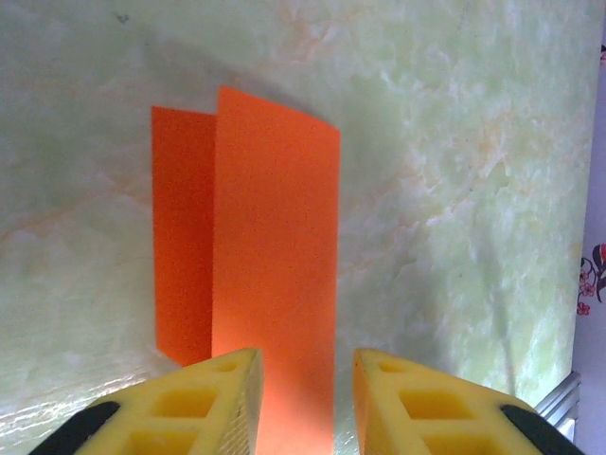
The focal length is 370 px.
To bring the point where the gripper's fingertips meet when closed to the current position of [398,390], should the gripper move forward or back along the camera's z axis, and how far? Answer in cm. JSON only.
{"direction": "back", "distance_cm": 2.6}

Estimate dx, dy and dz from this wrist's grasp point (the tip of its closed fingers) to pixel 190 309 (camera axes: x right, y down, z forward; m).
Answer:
(-0.046, 0.003, 0.054)

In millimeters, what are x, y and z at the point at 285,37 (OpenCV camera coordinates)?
(-9, -93, 182)

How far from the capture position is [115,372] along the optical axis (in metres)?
0.146

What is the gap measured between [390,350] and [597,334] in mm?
500

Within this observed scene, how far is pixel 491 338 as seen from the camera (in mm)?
364

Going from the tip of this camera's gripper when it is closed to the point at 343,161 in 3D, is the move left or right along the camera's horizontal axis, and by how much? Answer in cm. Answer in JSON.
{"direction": "right", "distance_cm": 2.2}

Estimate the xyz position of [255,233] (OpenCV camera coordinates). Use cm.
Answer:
(-2.0, 0.3, 15.7)

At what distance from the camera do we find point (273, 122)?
0.531 ft

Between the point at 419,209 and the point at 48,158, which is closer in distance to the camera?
the point at 48,158

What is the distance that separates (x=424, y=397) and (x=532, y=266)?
418 millimetres

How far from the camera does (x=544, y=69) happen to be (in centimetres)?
38.7

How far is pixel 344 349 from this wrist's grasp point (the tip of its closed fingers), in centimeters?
14.4

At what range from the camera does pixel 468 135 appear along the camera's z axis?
0.300 m

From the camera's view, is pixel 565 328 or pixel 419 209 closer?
pixel 419 209

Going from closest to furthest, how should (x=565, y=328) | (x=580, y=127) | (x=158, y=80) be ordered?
(x=158, y=80), (x=580, y=127), (x=565, y=328)

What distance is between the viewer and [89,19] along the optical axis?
13.0 cm

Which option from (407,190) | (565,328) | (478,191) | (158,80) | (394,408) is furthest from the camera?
(565,328)

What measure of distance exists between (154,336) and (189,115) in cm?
9.1

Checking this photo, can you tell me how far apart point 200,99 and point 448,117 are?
0.647 ft

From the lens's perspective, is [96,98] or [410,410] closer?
[410,410]

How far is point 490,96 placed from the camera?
0.318 m

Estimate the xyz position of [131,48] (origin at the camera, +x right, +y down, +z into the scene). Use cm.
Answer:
(-6.5, -6.7, 13.9)

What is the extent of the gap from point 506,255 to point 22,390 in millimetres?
384

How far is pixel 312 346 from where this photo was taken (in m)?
0.194

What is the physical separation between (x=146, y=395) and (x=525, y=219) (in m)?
0.416

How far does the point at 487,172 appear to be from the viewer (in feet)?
1.070
